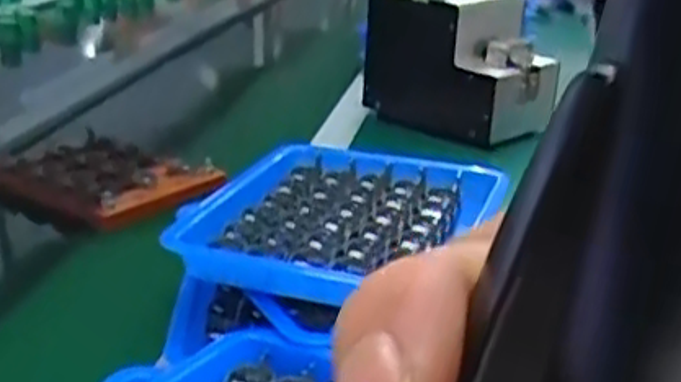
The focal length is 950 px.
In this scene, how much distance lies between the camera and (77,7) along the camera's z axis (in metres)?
1.838

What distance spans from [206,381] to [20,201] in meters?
0.512

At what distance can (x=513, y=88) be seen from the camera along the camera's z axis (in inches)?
40.50

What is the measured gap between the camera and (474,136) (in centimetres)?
102.5

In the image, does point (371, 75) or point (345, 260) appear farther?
point (371, 75)

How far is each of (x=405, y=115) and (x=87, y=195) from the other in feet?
1.243

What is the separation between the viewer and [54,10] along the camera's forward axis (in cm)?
169.1

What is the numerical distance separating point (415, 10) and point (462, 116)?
4.99 inches

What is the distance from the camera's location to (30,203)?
920 millimetres

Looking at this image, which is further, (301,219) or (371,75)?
(371,75)

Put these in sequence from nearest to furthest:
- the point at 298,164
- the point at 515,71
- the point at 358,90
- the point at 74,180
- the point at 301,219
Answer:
1. the point at 301,219
2. the point at 298,164
3. the point at 74,180
4. the point at 515,71
5. the point at 358,90

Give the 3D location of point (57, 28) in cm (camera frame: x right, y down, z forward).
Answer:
(-49.6, -28.5, 168.2)

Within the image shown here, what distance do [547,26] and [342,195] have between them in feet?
3.402

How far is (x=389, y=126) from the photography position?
41.62 inches

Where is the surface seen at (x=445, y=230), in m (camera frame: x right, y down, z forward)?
(0.067, 0.026, 0.613)

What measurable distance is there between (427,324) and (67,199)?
2.745 feet

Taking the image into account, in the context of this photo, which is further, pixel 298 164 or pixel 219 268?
pixel 298 164

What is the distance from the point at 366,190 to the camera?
656mm

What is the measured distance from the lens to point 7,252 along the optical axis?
64.12 inches

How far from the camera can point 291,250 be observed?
0.568 metres

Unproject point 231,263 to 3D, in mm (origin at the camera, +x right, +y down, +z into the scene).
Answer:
(-61, 41, 533)

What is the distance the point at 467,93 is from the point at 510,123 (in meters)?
0.058

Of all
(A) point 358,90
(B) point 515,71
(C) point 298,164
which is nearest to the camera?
(C) point 298,164
